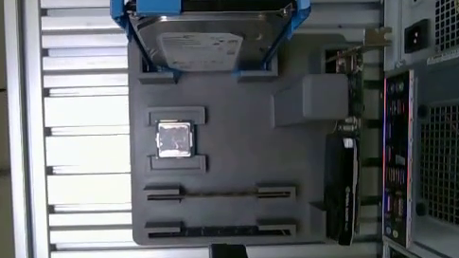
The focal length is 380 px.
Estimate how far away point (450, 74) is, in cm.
27.3
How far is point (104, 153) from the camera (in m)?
0.38
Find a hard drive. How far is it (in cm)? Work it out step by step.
Location: (207, 28)
Endpoints: (121, 26), (298, 26)
Apparent size = 298 - 121 = 177 px
Actual size: about 11.3 cm
Depth = focal length * actual size / apparent size = 380 * 11.3 / 177 = 24.3 cm
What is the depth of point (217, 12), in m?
0.22
